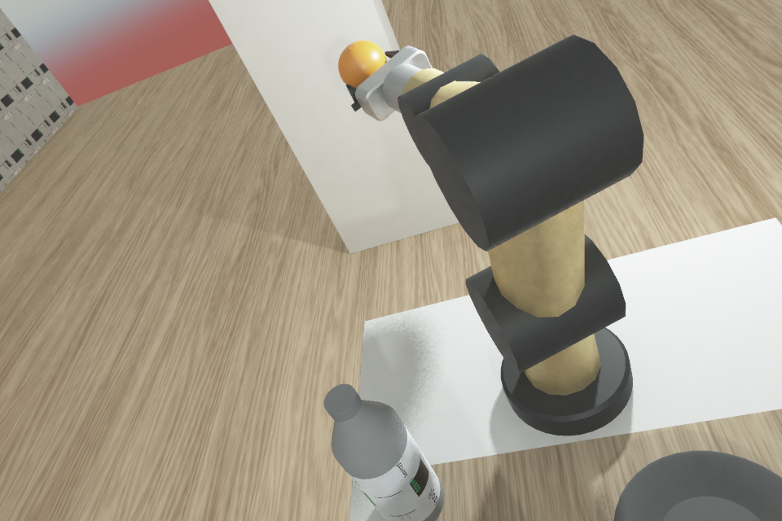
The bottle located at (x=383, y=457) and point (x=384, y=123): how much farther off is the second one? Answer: 121 centimeters.
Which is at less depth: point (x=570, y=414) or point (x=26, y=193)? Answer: Point (x=570, y=414).
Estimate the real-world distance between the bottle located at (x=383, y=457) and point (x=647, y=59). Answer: 223 centimeters.
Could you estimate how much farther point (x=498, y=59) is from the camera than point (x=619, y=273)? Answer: 201 centimeters.
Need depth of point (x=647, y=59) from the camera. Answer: 227 centimeters.
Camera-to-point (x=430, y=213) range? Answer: 193 centimeters.
